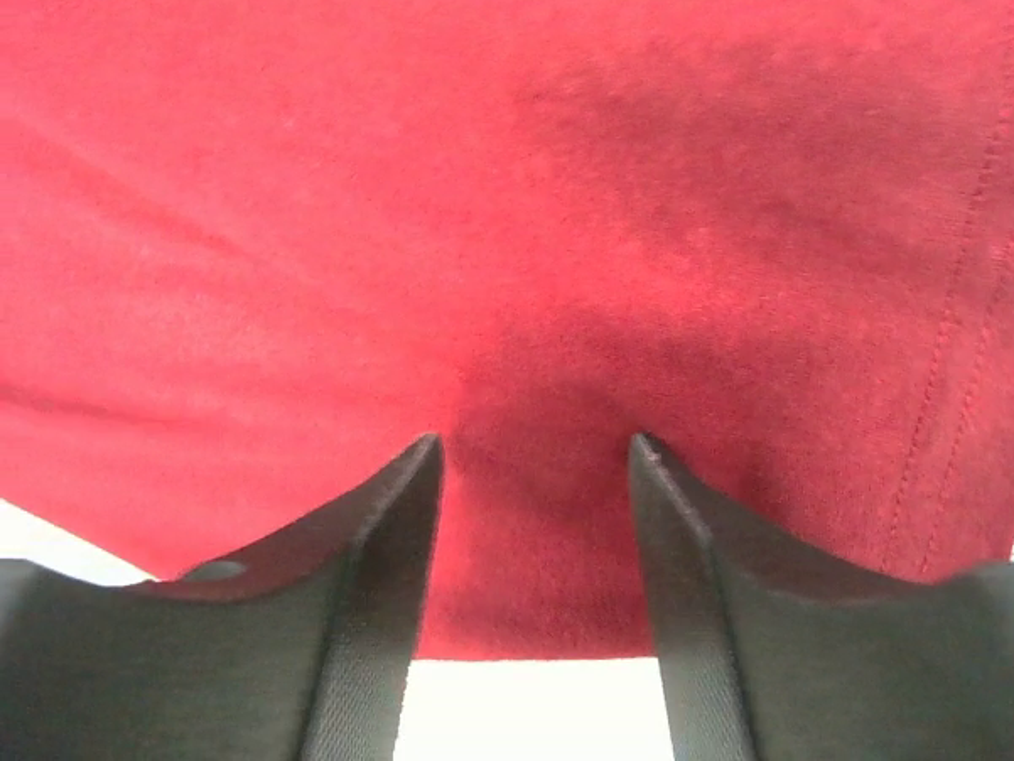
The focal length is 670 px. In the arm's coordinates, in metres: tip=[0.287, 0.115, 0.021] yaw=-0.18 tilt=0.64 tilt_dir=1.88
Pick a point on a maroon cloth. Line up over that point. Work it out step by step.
Maroon cloth: at (530, 205)
Spot straight below the gripper: (550, 429)
Gap right in the image: about -0.004 m
Gap up in the image: about 0.052 m
Image right, in the arm's axes = (cos(yaw), sin(yaw)) = (cos(-0.18), sin(-0.18)) = (0.984, -0.179)
Image up, in the arm's axes = (-sin(yaw), cos(yaw)) = (0.179, 0.984)
Move = gap right * image right + gap up * image up = -0.004 * (0.984, -0.179) + 0.052 * (0.179, 0.984) = (0.005, 0.052) m
New position = tip + move = (0.287, 0.115) + (0.005, 0.052) = (0.292, 0.167) m
Length of the move = sqrt(0.005^2 + 0.052^2) = 0.052 m
Already lined up (within 0.02 m)? 0.052 >= 0.02, so no
